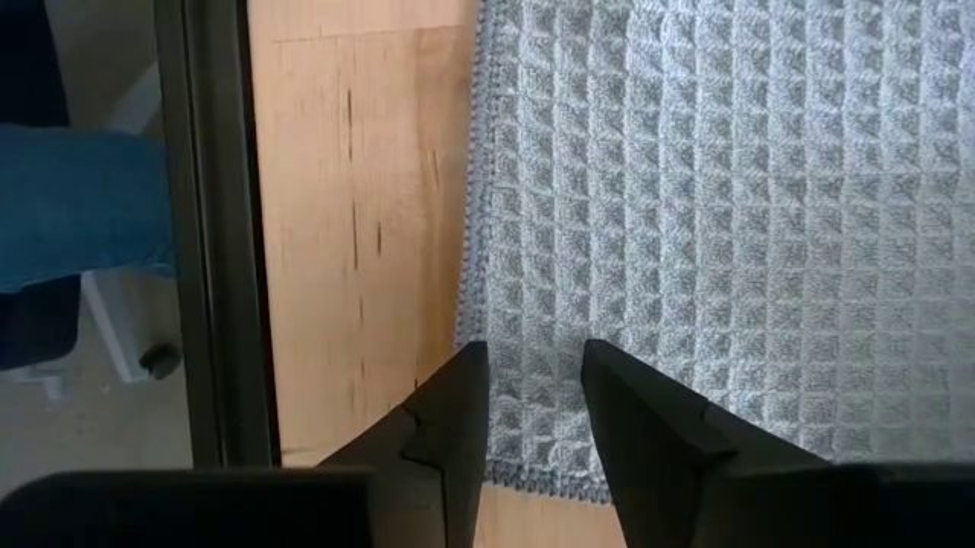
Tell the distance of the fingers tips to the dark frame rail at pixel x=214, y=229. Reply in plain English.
Distance from the fingertips to the dark frame rail at pixel x=214, y=229: 7.4 centimeters.
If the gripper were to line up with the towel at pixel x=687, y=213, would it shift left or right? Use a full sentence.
To reach the towel at pixel x=687, y=213, the hand has to go right.
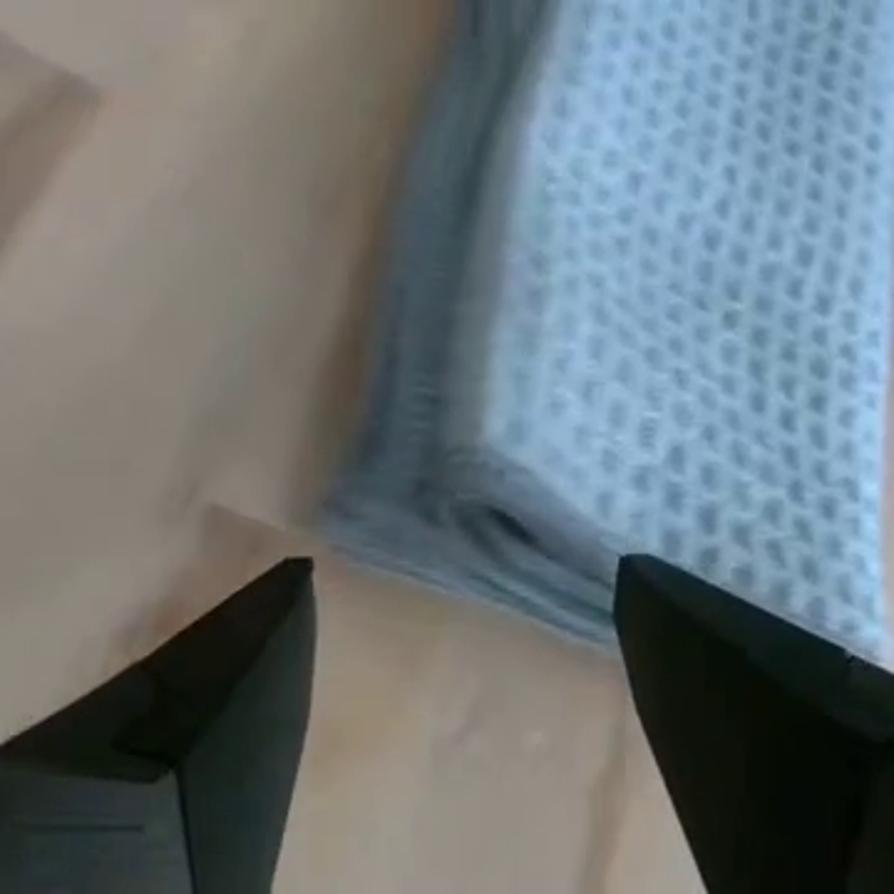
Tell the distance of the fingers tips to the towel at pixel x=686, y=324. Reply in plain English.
Distance from the fingertips to the towel at pixel x=686, y=324: 6.8 centimeters.
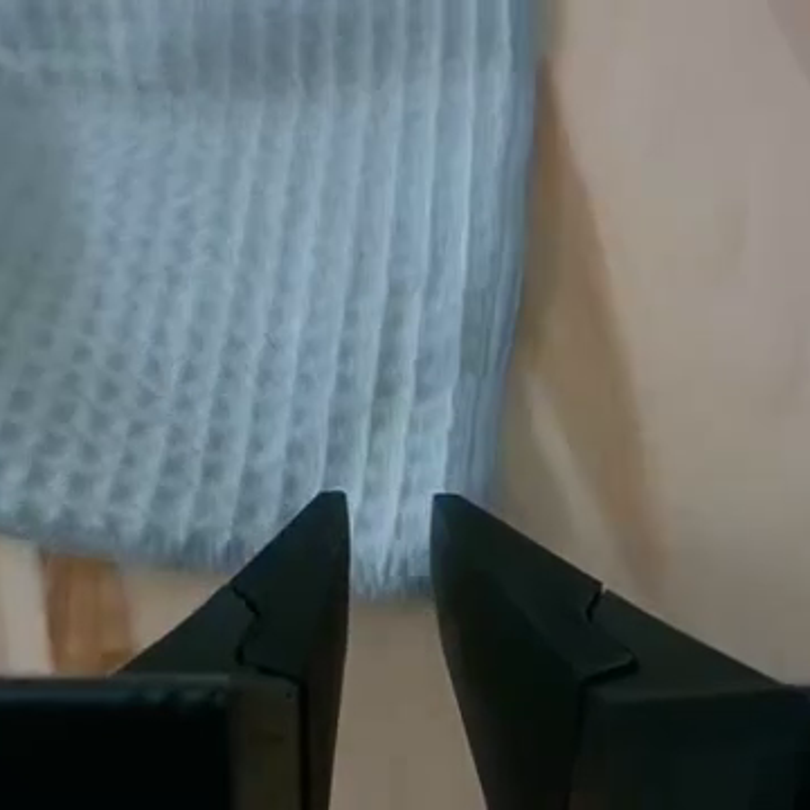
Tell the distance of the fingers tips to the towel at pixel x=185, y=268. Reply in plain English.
Distance from the fingertips to the towel at pixel x=185, y=268: 7.4 centimeters.
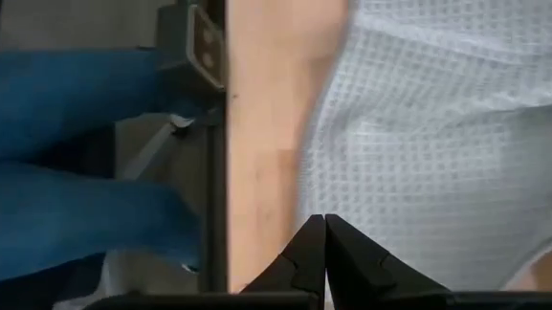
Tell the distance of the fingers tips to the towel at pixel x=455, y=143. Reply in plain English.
Distance from the fingertips to the towel at pixel x=455, y=143: 12.9 centimeters.
